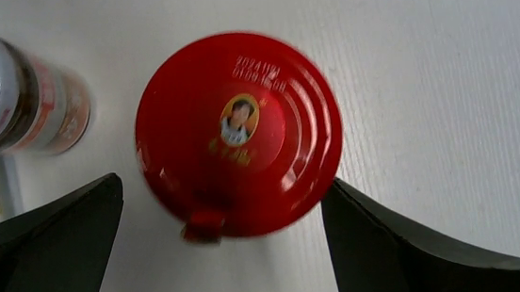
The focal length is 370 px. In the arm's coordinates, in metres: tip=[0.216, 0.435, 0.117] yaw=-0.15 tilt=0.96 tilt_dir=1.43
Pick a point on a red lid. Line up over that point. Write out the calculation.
Red lid: at (238, 132)
Going straight down, the gripper lands at: (221, 183)
Gap right in the image ~ 0.007 m
Gap up in the image ~ 0.016 m
Image right, in the arm's axes = (cos(yaw), sin(yaw)) = (cos(-0.15), sin(-0.15)) = (0.989, -0.149)
Image up, in the arm's axes = (-sin(yaw), cos(yaw)) = (0.149, 0.989)
Move = gap right * image right + gap up * image up = 0.007 * (0.989, -0.149) + 0.016 * (0.149, 0.989) = (0.009, 0.015) m
Goal = tip + move = (0.216, 0.435) + (0.009, 0.015) = (0.225, 0.450) m
Length of the move = sqrt(0.009**2 + 0.015**2) = 0.017 m
Lined up before moving (within 0.02 m)? 0.017 < 0.02, so yes
